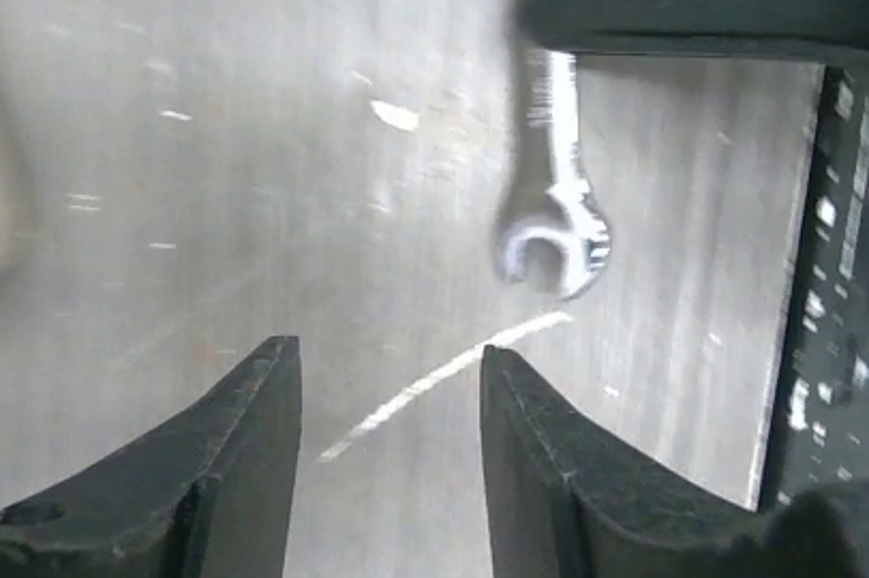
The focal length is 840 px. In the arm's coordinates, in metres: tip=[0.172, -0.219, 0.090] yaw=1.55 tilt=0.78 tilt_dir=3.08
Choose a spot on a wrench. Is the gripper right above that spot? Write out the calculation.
Wrench: pixel (549, 206)
Spot straight below the gripper: (375, 292)
Gap right in the image ≈ 0.048 m
Gap up in the image ≈ 0.024 m
Image right, in the arm's axes = (cos(yaw), sin(yaw)) = (cos(1.55), sin(1.55)) = (0.021, 1.000)
Image up, in the arm's axes = (-sin(yaw), cos(yaw)) = (-1.000, 0.021)
Move = gap right × image right + gap up × image up = 0.048 × (0.021, 1.000) + 0.024 × (-1.000, 0.021) = (-0.023, 0.049) m
Goal = tip + move = (0.172, -0.219) + (-0.023, 0.049) = (0.149, -0.170) m
Distance to move = √((-0.023)² + 0.049²) = 0.054 m
Lined up (within 0.02 m)? 0.054 ≥ 0.02, so no
